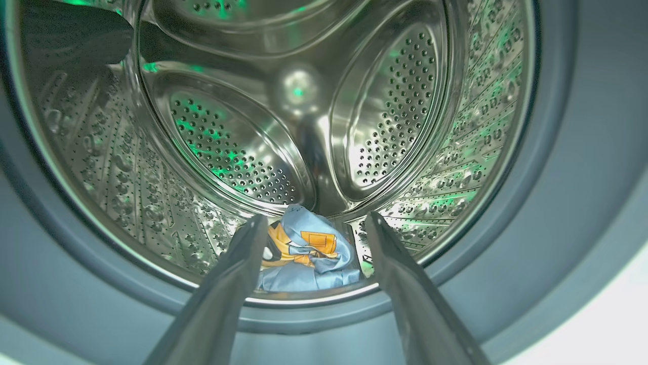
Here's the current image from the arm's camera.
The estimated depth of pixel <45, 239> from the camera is 13 centimetres.
